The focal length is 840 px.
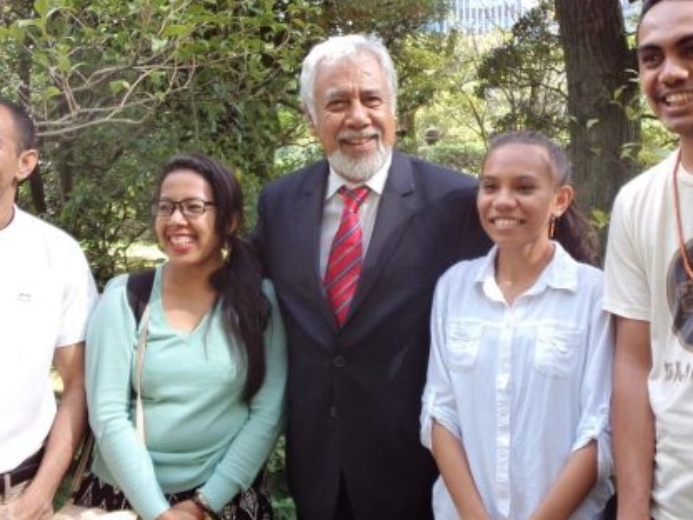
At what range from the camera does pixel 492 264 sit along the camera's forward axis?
231cm

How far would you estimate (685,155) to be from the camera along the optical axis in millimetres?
1836

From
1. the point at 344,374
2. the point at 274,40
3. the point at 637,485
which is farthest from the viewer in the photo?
the point at 274,40

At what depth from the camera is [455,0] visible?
11.3 m

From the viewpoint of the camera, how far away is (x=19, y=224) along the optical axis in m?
2.46

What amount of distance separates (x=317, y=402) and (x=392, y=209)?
2.02 feet

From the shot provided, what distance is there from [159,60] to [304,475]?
6.86 feet

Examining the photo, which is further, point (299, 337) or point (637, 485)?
point (299, 337)

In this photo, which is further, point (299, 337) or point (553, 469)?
point (299, 337)

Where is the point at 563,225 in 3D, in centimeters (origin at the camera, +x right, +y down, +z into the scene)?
(64, -10, 245)

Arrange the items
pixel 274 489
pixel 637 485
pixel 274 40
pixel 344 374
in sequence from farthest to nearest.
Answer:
pixel 274 40 → pixel 274 489 → pixel 344 374 → pixel 637 485

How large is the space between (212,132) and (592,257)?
2.48 m

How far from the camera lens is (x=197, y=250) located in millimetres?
2463

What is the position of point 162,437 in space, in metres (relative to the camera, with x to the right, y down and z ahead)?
(-0.52, 0.50, 2.40)

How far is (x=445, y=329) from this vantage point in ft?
7.54

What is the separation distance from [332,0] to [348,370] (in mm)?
5430

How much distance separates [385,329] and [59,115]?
226 centimetres

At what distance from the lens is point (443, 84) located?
32.4 feet

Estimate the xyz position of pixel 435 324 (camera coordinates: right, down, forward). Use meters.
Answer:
(0.25, 0.18, 2.33)

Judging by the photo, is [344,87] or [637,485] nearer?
[637,485]

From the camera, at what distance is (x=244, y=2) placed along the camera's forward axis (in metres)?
3.80

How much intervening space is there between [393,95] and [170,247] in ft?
2.78

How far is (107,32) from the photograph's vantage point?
354cm
